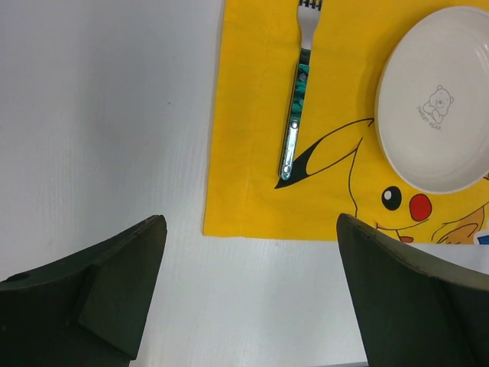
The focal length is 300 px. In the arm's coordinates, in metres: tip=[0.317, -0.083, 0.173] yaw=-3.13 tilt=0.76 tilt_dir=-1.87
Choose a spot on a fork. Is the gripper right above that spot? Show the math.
Fork: pixel (311, 18)
Going straight down, the gripper lands at: (208, 180)
Offset right in the image ≈ 0.103 m
Offset up in the image ≈ 0.156 m
Image right, in the arm's axes = (cos(yaw), sin(yaw)) = (cos(-3.13), sin(-3.13)) = (-1.000, -0.012)
Image up, in the arm's axes = (-sin(yaw), cos(yaw)) = (0.012, -1.000)
Move = offset right × image right + offset up × image up = 0.103 × (-1.000, -0.012) + 0.156 × (0.012, -1.000) = (-0.101, -0.157) m
New position = tip + move = (0.317, -0.083) + (-0.101, -0.157) = (0.216, -0.240) m
Distance to move = √((-0.101)² + (-0.157)²) = 0.187 m
Lined up (within 0.02 m)? 0.187 ≥ 0.02, so no
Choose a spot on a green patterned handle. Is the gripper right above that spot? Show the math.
Green patterned handle: pixel (302, 69)
Going straight down, the gripper lands at: (208, 180)
Offset right in the image ≈ 0.093 m
Offset up in the image ≈ 0.108 m
Image right, in the arm's axes = (cos(yaw), sin(yaw)) = (cos(-3.13), sin(-3.13)) = (-1.000, -0.012)
Image up, in the arm's axes = (-sin(yaw), cos(yaw)) = (0.012, -1.000)
Move = offset right × image right + offset up × image up = 0.093 × (-1.000, -0.012) + 0.108 × (0.012, -1.000) = (-0.092, -0.109) m
New position = tip + move = (0.317, -0.083) + (-0.092, -0.109) = (0.225, -0.192) m
Distance to move = √((-0.092)² + (-0.109)²) = 0.143 m
Lined up (within 0.02 m)? 0.143 ≥ 0.02, so no
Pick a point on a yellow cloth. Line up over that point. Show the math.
Yellow cloth: pixel (359, 32)
Going straight down, the gripper lands at: (208, 180)
Offset right in the image ≈ 0.158 m
Offset up in the image ≈ 0.148 m
Image right, in the arm's axes = (cos(yaw), sin(yaw)) = (cos(-3.13), sin(-3.13)) = (-1.000, -0.012)
Image up, in the arm's axes = (-sin(yaw), cos(yaw)) = (0.012, -1.000)
Move = offset right × image right + offset up × image up = 0.158 × (-1.000, -0.012) + 0.148 × (0.012, -1.000) = (-0.156, -0.150) m
New position = tip + move = (0.317, -0.083) + (-0.156, -0.150) = (0.161, -0.233) m
Distance to move = √((-0.156)² + (-0.150)²) = 0.216 m
Lined up to begin with (within 0.02 m)? 0.216 ≥ 0.02, so no
